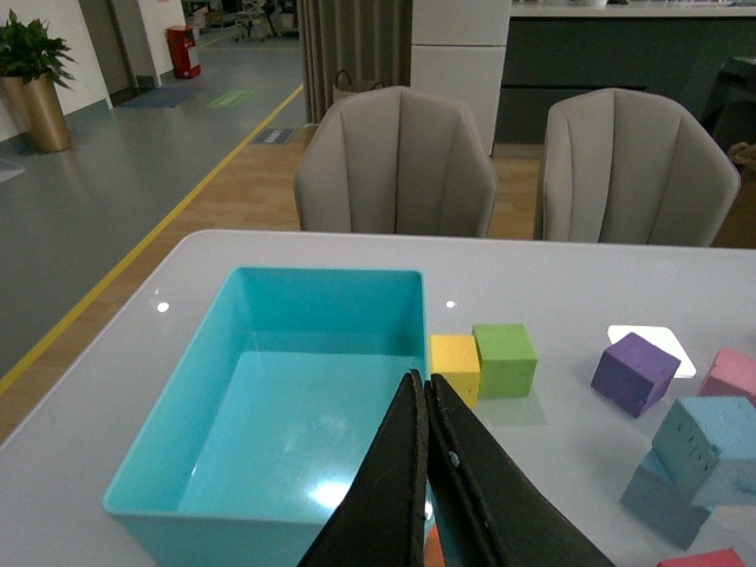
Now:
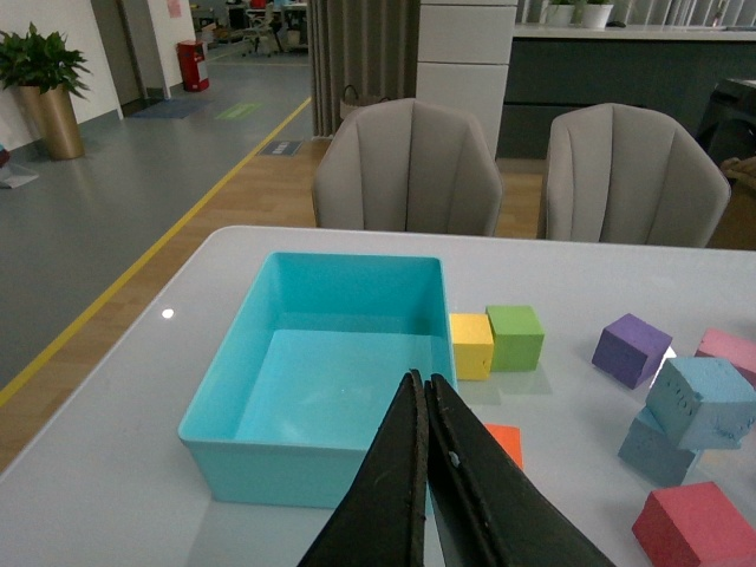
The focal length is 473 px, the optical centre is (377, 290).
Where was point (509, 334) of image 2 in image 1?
[498, 359]
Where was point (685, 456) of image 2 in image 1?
[699, 512]
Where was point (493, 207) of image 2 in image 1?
[486, 202]
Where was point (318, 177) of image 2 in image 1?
[300, 173]
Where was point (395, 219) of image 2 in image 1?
[383, 214]
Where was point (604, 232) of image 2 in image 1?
[604, 228]
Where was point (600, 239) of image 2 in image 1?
[600, 237]
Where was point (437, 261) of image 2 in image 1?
[418, 275]
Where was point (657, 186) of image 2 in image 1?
[663, 178]
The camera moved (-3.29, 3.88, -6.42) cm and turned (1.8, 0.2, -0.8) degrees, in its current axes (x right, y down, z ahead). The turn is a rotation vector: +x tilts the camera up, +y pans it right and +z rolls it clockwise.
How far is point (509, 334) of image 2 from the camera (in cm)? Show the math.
Match in image 1: (498, 359)
Lens distortion: small
Corrected for the turn = (498, 359) rotated by (-1.8, -0.2, 0.8) degrees = (496, 376)
Shift in y = 376 - 334 = 42 px
Pixels from centre = 376 - 290 = 86 px
Depth = (focal length * move down - pixels from centre * move ahead) / shift = (473 * 3.88 - 86 * (-6.42)) / 42 = (1835.24 - (-552.12)) / 42 = 2387.36 / 42 = 56.8 cm
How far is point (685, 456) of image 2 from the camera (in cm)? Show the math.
Match in image 1: (699, 512)
Lens distortion: small
Corrected for the turn = (699, 512) rotated by (-1.8, -0.2, 0.8) degrees = (698, 534)
Shift in y = 534 - 456 = 78 px
Pixels from centre = 534 - 290 = 244 px
Depth = (focal length * move down - pixels from centre * move ahead) / shift = (473 * 3.88 - 244 * (-6.42)) / 78 = (1835.24 - (-1566.48)) / 78 = 3401.72 / 78 = 43.6 cm
